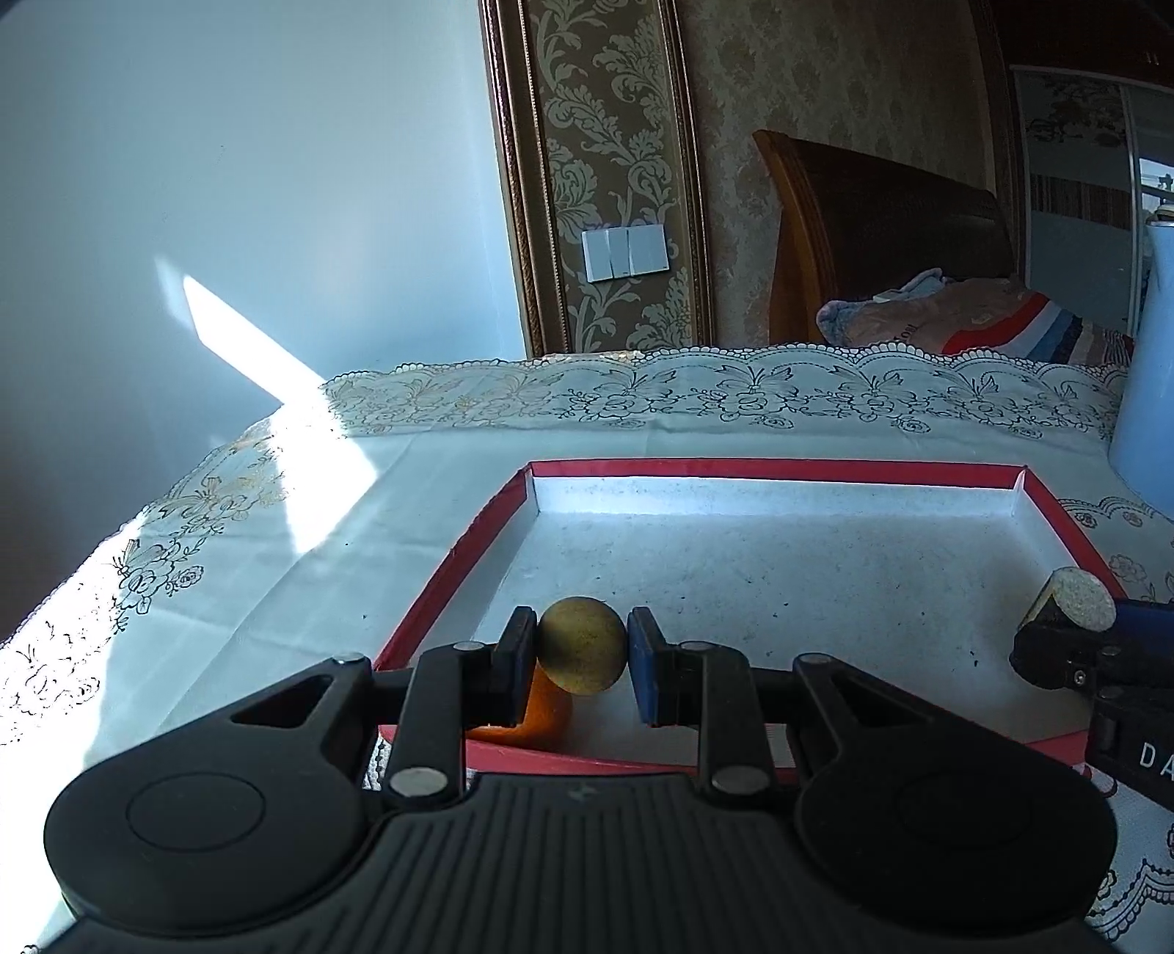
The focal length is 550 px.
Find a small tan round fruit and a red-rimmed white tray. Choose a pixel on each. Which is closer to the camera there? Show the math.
Small tan round fruit: pixel (580, 647), depth ~ 14.3 cm
Red-rimmed white tray: pixel (910, 571), depth ~ 24.3 cm
Depths: 14.3 < 24.3
Answer: small tan round fruit
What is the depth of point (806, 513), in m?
0.30
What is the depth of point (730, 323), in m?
1.15
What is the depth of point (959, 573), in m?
0.23
